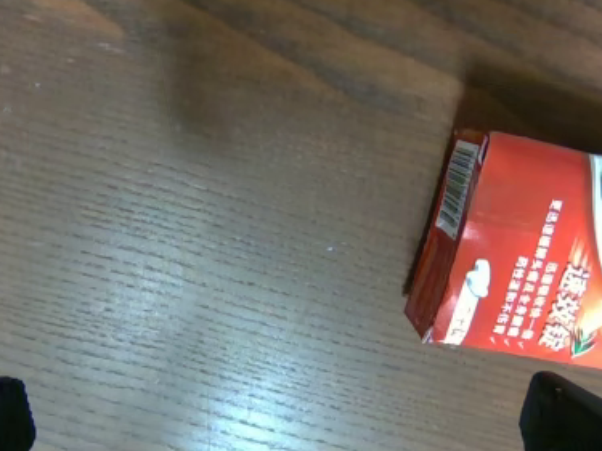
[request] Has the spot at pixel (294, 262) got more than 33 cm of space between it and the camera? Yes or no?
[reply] No
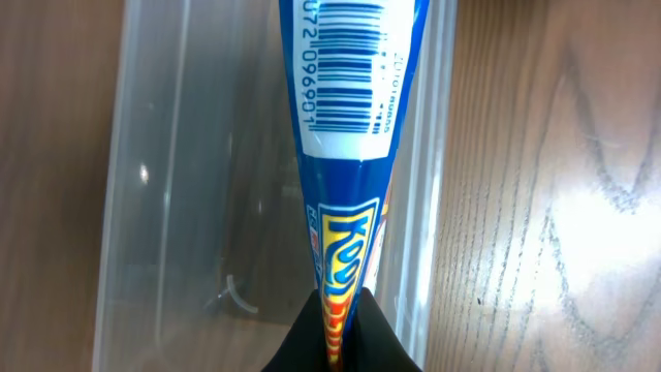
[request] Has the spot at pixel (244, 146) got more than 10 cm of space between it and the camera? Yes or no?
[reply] Yes
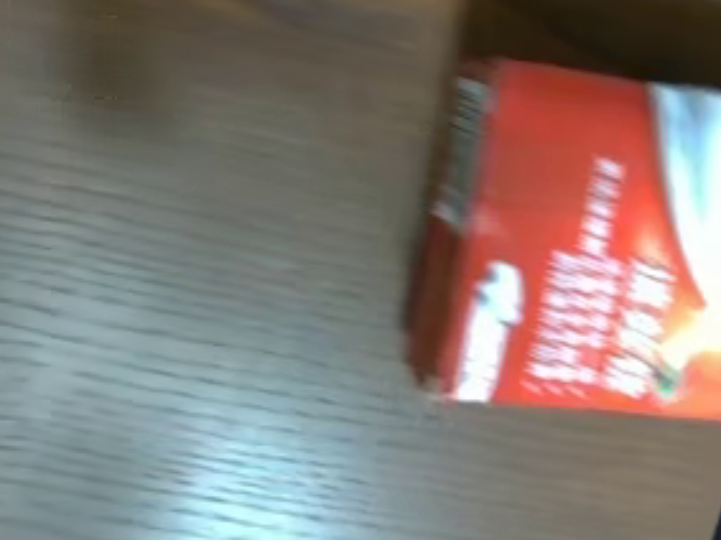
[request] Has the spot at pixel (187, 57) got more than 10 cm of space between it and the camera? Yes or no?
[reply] Yes
